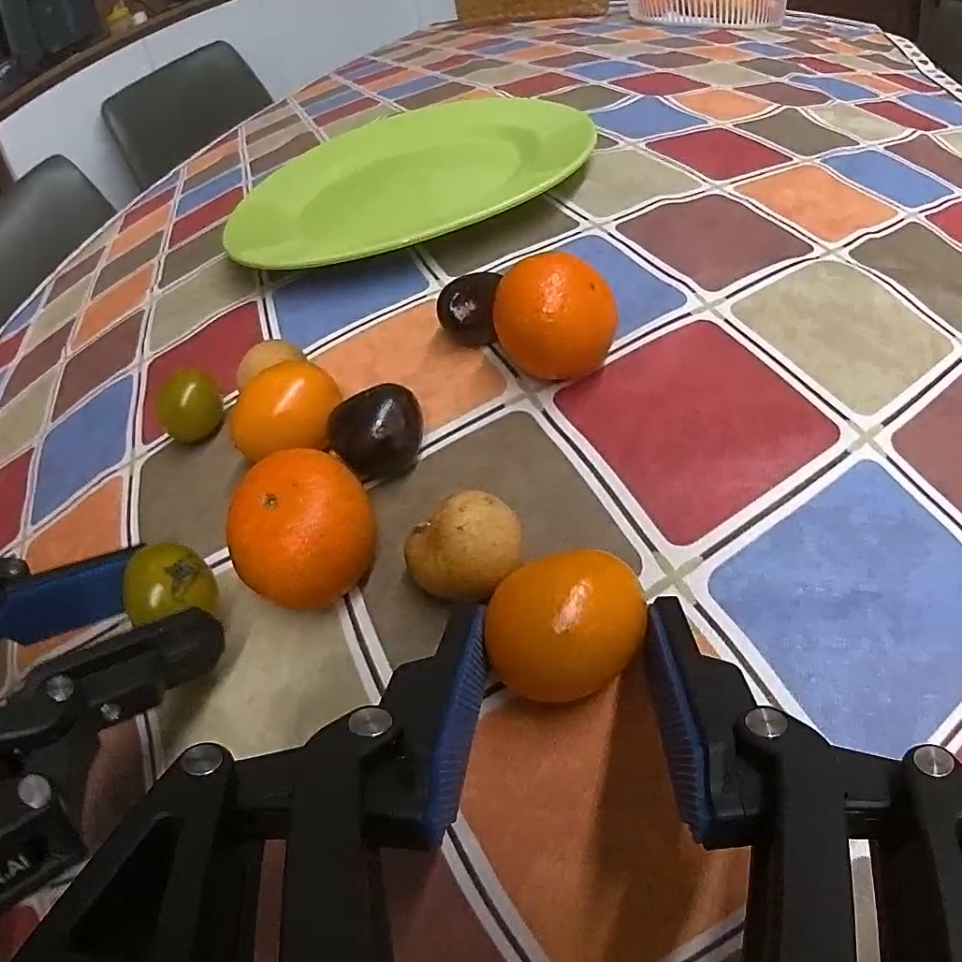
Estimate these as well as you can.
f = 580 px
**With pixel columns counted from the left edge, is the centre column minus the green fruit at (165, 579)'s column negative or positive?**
Positive

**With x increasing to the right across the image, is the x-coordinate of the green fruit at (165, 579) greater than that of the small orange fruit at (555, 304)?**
No

